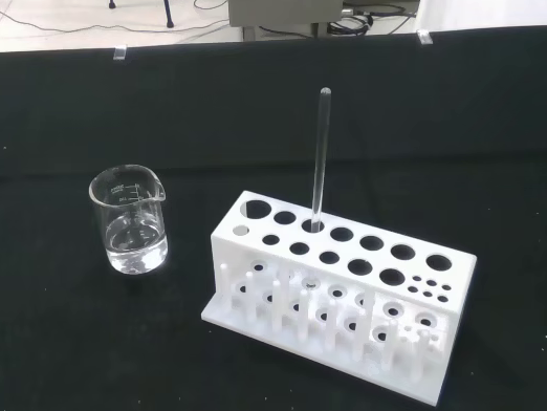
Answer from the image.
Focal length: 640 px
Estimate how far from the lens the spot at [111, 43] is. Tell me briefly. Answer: 102.7 in from the camera.
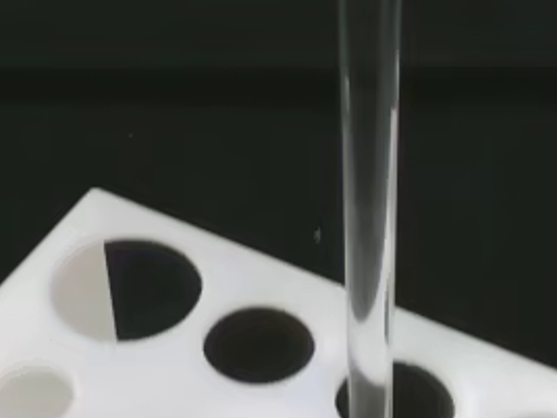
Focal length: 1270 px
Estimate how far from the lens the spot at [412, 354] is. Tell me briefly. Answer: 9.5 in from the camera.
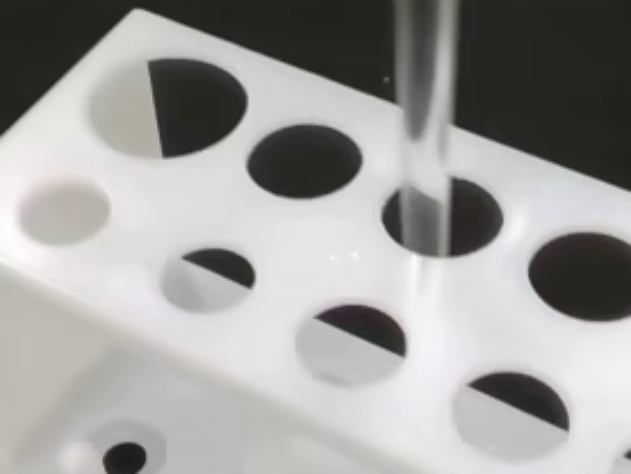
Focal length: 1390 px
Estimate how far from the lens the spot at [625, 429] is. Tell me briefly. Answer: 8.5 in from the camera.
